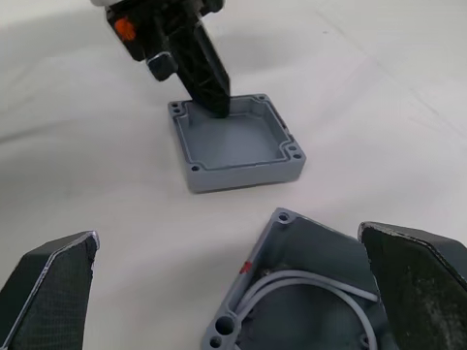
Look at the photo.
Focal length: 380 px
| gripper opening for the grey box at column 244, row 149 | 7.4 cm. |
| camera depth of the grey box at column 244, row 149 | 25.2 cm. |
